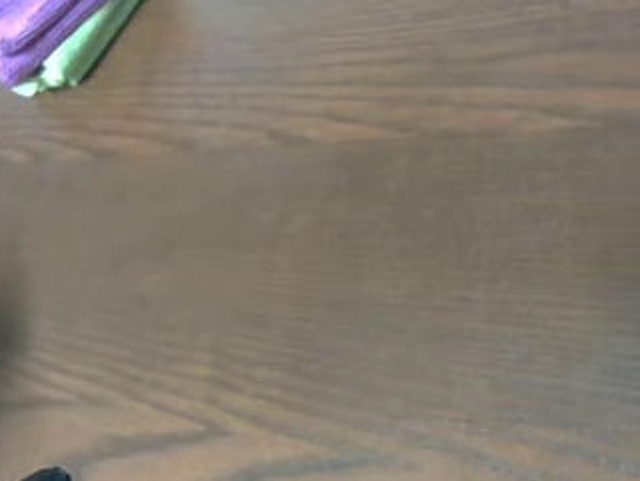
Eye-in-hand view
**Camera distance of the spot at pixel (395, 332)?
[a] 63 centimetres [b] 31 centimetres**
[b]

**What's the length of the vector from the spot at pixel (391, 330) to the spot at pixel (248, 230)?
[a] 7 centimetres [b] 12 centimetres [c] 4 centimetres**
[b]

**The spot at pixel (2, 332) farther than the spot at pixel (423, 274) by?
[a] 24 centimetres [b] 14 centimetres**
[b]

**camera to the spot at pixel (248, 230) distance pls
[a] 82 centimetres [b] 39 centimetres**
[b]

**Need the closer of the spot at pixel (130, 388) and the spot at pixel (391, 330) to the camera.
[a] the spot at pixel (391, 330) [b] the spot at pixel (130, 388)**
[a]

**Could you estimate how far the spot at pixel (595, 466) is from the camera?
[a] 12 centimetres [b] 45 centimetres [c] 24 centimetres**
[c]

